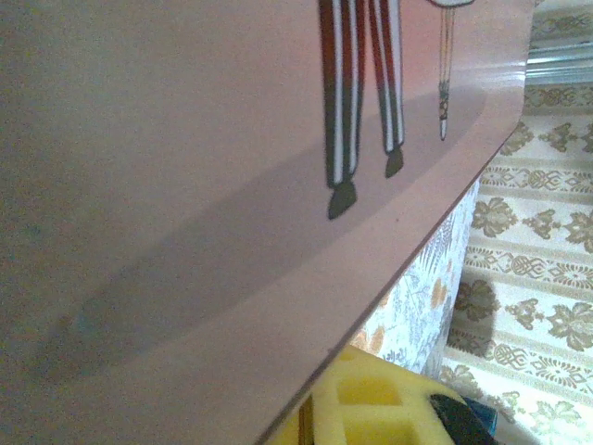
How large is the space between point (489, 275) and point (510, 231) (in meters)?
0.08

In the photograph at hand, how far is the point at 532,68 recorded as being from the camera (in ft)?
1.94

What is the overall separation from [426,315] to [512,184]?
1.047 feet

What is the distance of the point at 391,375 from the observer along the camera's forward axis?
0.232 ft

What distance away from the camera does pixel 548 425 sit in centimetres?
50.9

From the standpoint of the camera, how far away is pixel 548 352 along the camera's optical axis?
52.3 cm

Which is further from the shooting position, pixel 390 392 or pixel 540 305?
pixel 540 305

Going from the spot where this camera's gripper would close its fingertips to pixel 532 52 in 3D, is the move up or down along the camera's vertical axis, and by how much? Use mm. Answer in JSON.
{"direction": "up", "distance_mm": 313}

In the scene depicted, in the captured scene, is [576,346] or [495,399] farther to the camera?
[495,399]

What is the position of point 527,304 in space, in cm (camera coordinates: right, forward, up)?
(35.0, 55.0, -12.5)

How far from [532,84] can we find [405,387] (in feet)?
2.32

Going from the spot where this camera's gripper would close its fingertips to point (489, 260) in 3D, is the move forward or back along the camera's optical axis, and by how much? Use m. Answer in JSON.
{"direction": "forward", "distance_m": 0.496}

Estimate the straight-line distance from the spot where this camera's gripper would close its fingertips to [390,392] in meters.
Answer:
0.03

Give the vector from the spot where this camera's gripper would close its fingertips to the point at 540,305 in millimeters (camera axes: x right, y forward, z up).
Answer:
(363, 447, -90)

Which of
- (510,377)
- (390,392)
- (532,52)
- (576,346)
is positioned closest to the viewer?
(390,392)

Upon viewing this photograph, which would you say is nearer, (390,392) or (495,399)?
(390,392)

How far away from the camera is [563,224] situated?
0.55 metres

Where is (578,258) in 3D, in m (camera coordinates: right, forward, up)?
(0.412, 0.527, -0.052)

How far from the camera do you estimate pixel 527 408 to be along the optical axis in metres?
0.52

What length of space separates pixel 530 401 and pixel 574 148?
390mm

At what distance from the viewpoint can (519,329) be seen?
0.55 meters

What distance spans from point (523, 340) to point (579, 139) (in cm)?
32.3

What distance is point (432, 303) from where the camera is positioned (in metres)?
0.44

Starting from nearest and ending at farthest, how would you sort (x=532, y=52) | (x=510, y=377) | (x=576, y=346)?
(x=576, y=346) < (x=510, y=377) < (x=532, y=52)

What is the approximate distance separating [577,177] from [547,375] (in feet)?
0.98

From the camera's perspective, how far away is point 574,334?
51.3 centimetres

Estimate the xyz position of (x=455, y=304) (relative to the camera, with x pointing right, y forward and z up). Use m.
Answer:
(0.262, 0.605, -0.137)
